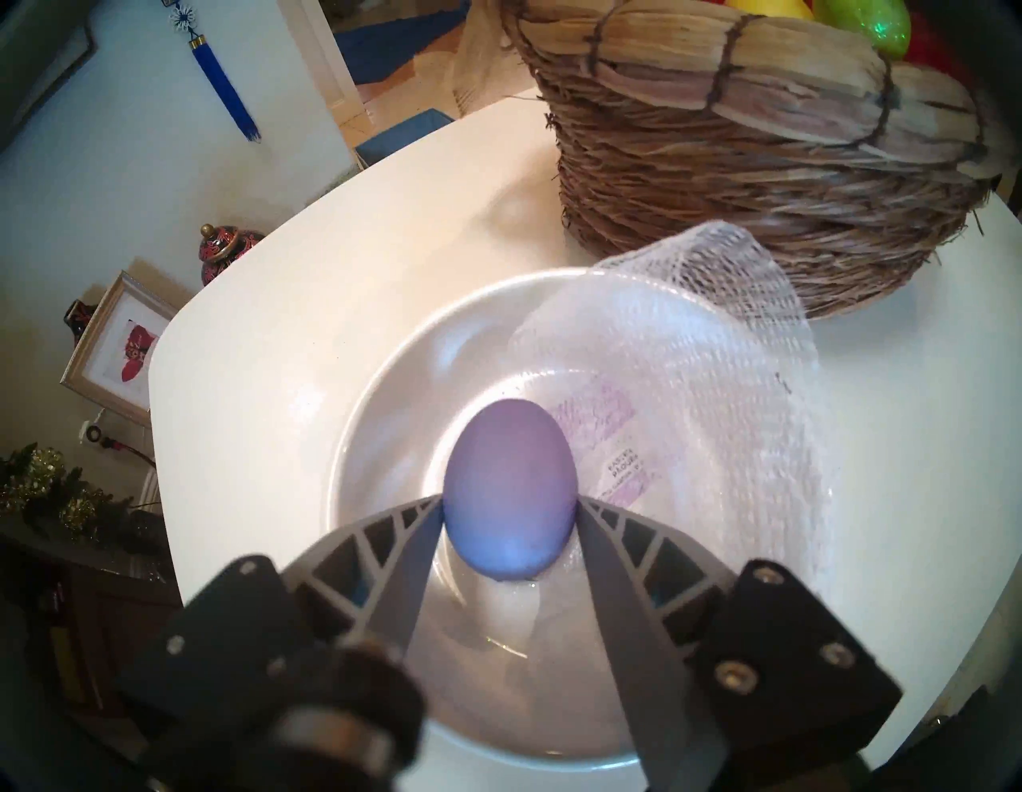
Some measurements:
> Could you tell me the width of the purple egg (centimeters)? Number only.
4.2
